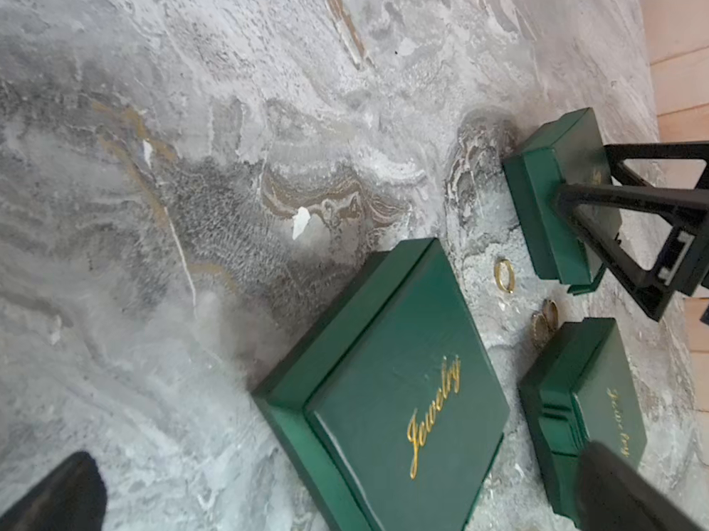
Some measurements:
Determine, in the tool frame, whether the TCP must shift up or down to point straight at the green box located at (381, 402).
down
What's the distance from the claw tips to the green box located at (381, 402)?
0.058 metres
